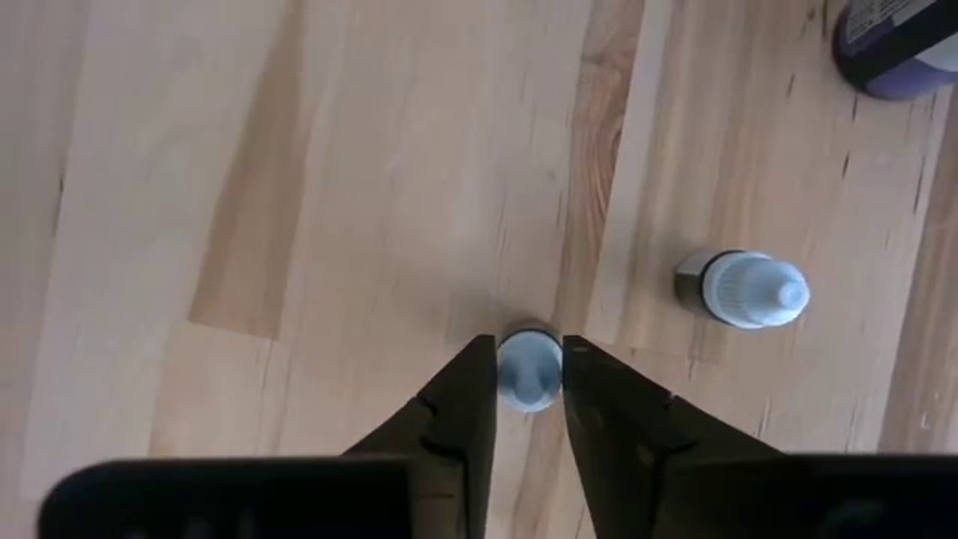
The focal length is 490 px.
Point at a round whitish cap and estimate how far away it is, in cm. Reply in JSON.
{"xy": [756, 292], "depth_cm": 10.1}
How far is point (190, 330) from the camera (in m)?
0.154
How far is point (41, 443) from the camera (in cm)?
16.0
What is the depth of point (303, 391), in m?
0.152
